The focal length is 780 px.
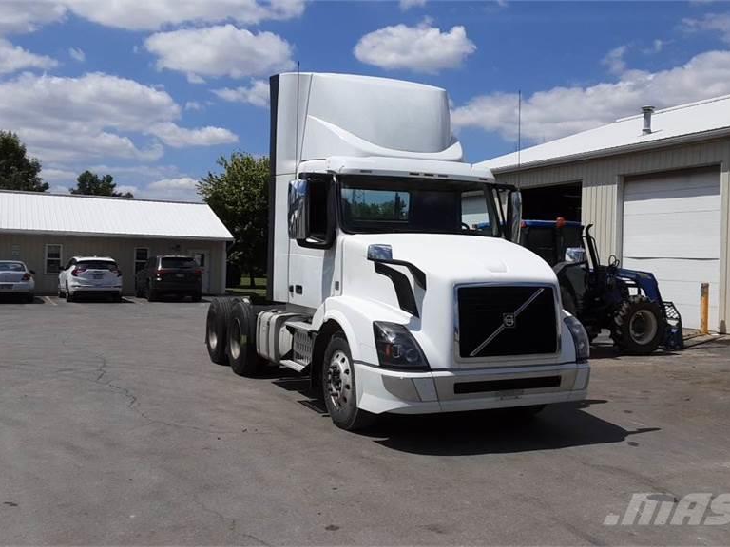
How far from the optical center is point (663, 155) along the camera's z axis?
1890 cm

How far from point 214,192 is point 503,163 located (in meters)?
23.9

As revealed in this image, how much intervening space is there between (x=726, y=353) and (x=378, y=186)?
30.2ft

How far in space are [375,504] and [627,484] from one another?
204 centimetres

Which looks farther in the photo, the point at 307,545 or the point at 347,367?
the point at 347,367

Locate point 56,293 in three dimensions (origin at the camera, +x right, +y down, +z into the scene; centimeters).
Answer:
(-1258, 83, 3202)

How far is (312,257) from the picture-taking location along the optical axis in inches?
350

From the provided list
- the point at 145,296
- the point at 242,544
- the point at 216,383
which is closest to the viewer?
the point at 242,544

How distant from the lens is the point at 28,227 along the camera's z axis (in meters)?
30.8

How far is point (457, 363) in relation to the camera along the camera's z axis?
6.90 m

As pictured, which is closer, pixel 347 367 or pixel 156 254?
pixel 347 367

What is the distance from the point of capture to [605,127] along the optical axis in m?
26.8

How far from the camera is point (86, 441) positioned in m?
7.12

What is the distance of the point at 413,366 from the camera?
6.83m

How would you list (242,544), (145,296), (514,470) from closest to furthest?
1. (242,544)
2. (514,470)
3. (145,296)

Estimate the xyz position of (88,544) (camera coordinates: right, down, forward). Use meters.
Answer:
(-1.63, 1.60, 4.62)

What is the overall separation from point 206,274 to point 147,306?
824 cm

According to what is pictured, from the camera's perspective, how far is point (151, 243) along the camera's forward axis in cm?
3365

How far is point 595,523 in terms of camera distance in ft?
16.7

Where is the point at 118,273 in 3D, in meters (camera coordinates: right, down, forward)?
(-8.85, 0.02, 28.13)

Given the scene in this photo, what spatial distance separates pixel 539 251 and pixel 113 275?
1799 cm

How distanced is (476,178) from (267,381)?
411 centimetres

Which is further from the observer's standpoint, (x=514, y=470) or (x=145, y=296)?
(x=145, y=296)
